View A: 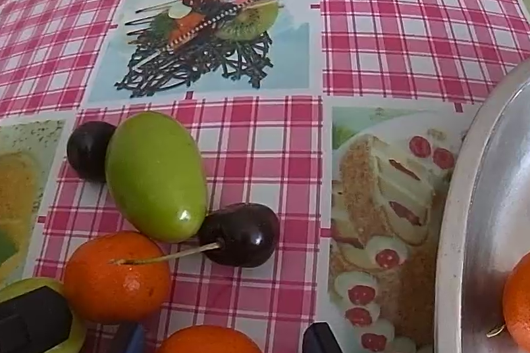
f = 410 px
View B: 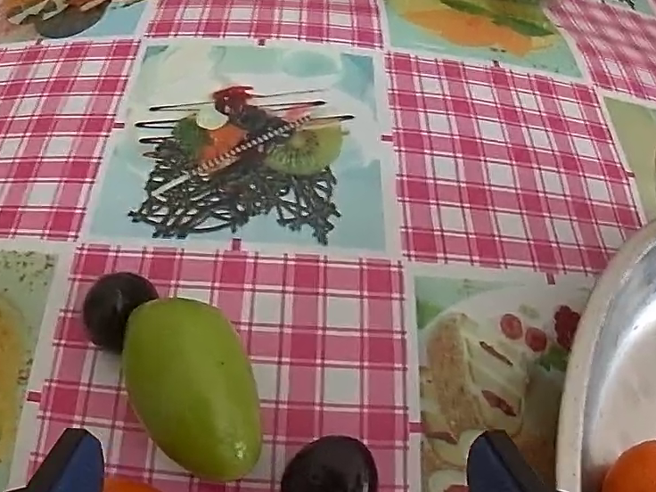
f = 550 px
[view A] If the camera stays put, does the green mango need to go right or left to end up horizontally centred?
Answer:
Right
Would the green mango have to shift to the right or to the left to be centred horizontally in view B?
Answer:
Right
